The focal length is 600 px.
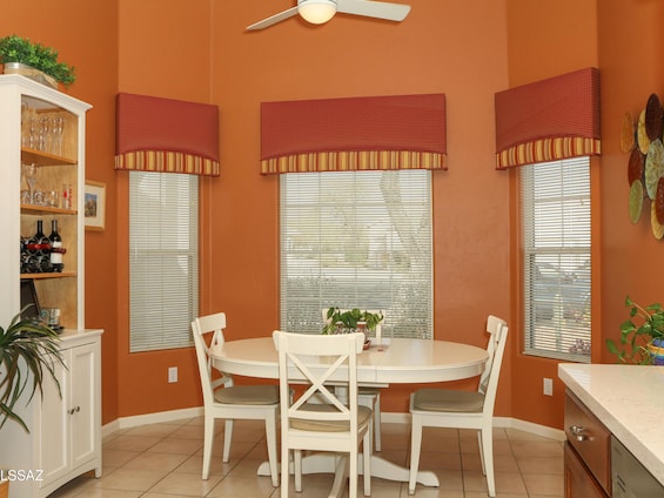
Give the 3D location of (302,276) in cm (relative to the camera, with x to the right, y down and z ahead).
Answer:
(-24, 22, 487)

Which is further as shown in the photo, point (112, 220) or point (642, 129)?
point (112, 220)

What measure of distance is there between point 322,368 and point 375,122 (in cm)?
233

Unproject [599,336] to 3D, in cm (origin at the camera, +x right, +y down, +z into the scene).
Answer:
(174, 57, 395)

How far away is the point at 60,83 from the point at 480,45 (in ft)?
9.81

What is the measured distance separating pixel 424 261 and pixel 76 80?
281 cm

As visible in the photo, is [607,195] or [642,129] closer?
[642,129]

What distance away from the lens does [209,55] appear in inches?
194

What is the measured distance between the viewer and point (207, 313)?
4.89 meters

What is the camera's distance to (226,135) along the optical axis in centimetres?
492

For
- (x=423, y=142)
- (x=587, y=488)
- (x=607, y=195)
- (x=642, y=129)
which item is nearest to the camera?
(x=587, y=488)

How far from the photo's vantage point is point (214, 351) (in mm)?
3349

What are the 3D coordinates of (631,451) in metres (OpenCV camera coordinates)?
(0.60, 0.41, 1.22)

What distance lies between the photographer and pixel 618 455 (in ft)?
4.34

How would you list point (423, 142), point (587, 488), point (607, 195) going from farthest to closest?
point (423, 142)
point (607, 195)
point (587, 488)

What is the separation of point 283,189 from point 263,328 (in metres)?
1.13

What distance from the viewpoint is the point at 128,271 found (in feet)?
14.8

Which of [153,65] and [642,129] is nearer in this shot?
[642,129]

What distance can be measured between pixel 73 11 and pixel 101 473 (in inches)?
117

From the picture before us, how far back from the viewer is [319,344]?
9.05 feet

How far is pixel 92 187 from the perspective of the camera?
410cm

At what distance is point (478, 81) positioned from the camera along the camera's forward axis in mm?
4581

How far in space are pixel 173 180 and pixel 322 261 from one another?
1352 mm
